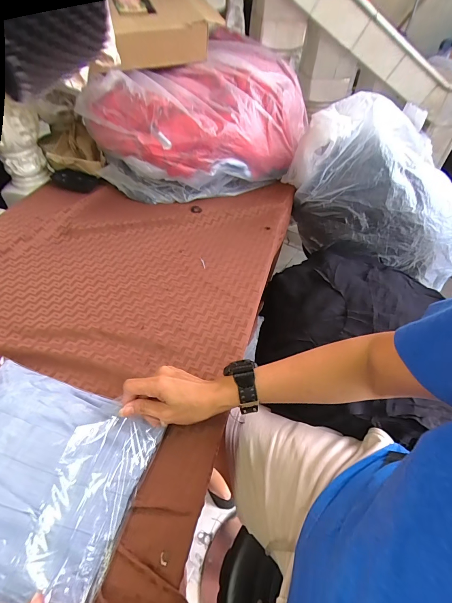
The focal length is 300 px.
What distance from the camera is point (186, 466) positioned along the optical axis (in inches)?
15.18

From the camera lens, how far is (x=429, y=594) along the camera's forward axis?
0.653 feet

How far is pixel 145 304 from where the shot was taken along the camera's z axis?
56.1 cm

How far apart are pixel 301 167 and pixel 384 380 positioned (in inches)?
22.79

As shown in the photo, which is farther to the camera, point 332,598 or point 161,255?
point 161,255

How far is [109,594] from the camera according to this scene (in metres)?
0.304

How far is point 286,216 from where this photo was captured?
0.760m

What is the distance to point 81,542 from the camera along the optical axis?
12.48 inches

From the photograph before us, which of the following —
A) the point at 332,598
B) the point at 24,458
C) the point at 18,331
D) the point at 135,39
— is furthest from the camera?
the point at 135,39

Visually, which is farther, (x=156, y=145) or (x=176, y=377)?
(x=156, y=145)

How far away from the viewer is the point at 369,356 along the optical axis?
364 mm

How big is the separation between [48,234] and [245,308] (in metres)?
0.470

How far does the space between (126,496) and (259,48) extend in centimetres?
103.0

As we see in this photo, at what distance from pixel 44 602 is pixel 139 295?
0.417m

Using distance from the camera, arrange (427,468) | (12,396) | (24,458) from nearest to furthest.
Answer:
(427,468), (24,458), (12,396)

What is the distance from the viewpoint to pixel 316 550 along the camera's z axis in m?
0.338

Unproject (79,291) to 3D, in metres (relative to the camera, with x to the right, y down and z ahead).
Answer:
(-0.282, -0.020, 0.573)

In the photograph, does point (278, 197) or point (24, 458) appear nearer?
point (24, 458)

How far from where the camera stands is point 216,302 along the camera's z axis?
572 millimetres

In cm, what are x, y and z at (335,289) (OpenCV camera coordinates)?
(22.3, -2.4, 60.5)

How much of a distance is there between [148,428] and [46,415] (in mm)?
133

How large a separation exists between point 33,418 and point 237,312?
0.345 m

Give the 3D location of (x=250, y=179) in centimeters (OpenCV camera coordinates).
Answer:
(6.4, -31.3, 76.7)
